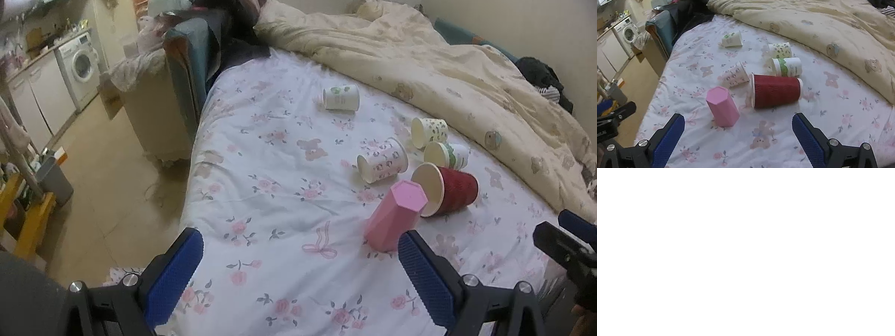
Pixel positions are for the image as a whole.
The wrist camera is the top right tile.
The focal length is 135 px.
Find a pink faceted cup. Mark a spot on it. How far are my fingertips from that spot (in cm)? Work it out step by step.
Where the fingertips would meet: at (739, 113), depth: about 12.9 cm
Pink faceted cup: at (722, 109), depth: about 27.6 cm
Ahead = object depth - fingertip depth = 27.6 - 12.9 = 14.7 cm
Right of the fingertips: about -3.5 cm
Down from the fingertips: about 3.2 cm
Straight-line distance = sqrt(ahead^2 + right^2 + down^2) = sqrt(14.7^2 + (-3.5)^2 + 3.2^2) = 15.4 cm
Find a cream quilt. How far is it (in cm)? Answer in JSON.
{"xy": [820, 18], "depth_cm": 49.7}
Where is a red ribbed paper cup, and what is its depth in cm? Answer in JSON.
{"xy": [776, 92], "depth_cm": 30.1}
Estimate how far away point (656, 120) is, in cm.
35.1
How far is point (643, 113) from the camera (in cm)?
104.7
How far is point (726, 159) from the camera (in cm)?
25.2
